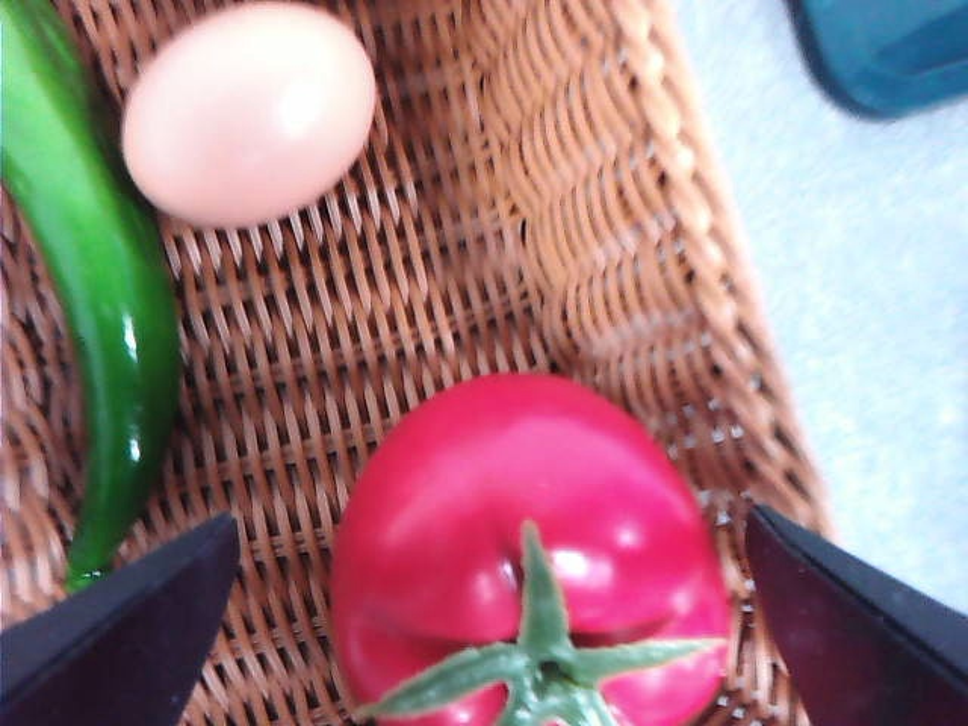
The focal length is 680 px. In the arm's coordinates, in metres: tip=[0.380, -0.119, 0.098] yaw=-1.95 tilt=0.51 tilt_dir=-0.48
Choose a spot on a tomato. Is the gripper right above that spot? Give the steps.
Tomato: at (522, 552)
Where the gripper would land: (500, 528)
Gap right in the image: about 0.002 m
Gap up in the image: about -0.003 m
Image right, in the arm's axes = (cos(yaw), sin(yaw)) = (cos(-1.95), sin(-1.95)) = (-0.370, -0.929)
Image up, in the arm's axes = (-sin(yaw), cos(yaw)) = (0.929, -0.370)
Move = gap right * image right + gap up * image up = 0.002 * (-0.370, -0.929) + (-0.003) * (0.929, -0.370) = (-0.004, -0.001) m
Target = tip + move = (0.380, -0.119) + (-0.004, -0.001) = (0.376, -0.120) m
Length of the move = sqrt((-0.004)^2 + (-0.001)^2) = 0.004 m
Lined up (within 0.02 m)? 0.004 < 0.02, so yes
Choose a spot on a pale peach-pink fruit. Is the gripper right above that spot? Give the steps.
Pale peach-pink fruit: at (250, 115)
Where the gripper would land: (500, 528)
Gap right in the image: about -0.054 m
Gap up in the image: about 0.089 m
Image right, in the arm's axes = (cos(yaw), sin(yaw)) = (cos(-1.95), sin(-1.95)) = (-0.370, -0.929)
Image up, in the arm's axes = (-sin(yaw), cos(yaw)) = (0.929, -0.370)
Move = gap right * image right + gap up * image up = -0.054 * (-0.370, -0.929) + 0.089 * (0.929, -0.370) = (0.103, 0.017) m
Target = tip + move = (0.380, -0.119) + (0.103, 0.017) = (0.483, -0.102) m
Length of the move = sqrt(0.103^2 + 0.017^2) = 0.104 m
Lined up (within 0.02 m)? 0.104 >= 0.02, so no
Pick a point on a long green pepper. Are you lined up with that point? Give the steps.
Long green pepper: at (105, 303)
Where the gripper would land: (500, 528)
Gap right in the image: about -0.088 m
Gap up in the image: about 0.049 m
Image right, in the arm's axes = (cos(yaw), sin(yaw)) = (cos(-1.95), sin(-1.95)) = (-0.370, -0.929)
Image up, in the arm's axes = (-sin(yaw), cos(yaw)) = (0.929, -0.370)
Move = gap right * image right + gap up * image up = -0.088 * (-0.370, -0.929) + 0.049 * (0.929, -0.370) = (0.078, 0.064) m
Target = tip + move = (0.380, -0.119) + (0.078, 0.064) = (0.458, -0.055) m
Length of the move = sqrt(0.078^2 + 0.064^2) = 0.101 m
Lined up (within 0.02 m)? 0.101 >= 0.02, so no
